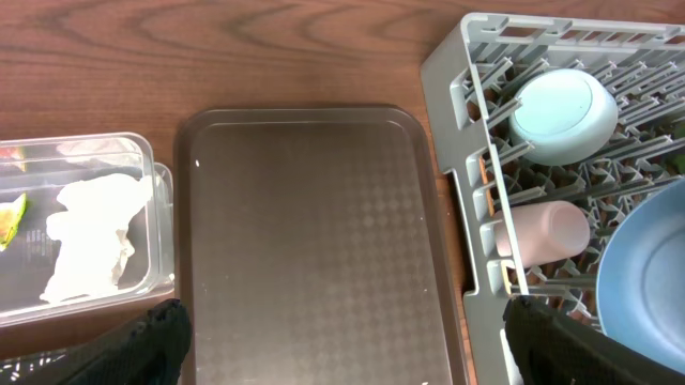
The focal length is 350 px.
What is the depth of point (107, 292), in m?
0.313
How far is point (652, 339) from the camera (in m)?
0.263
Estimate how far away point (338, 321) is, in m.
0.381
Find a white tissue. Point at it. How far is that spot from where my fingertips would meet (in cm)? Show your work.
Where the fingertips would meet: pixel (341, 316), depth ~ 9.5 cm
White tissue: pixel (103, 201), depth ~ 32.8 cm
Forward = object depth - fingertip depth = 32.8 - 9.5 = 23.3 cm
Right of the fingertips ~ -23.0 cm
Down from the fingertips ~ -2.6 cm
Total distance = sqrt(forward**2 + right**2 + down**2) = sqrt(23.3**2 + (-23.0)**2 + (-2.6)**2) = 32.8 cm
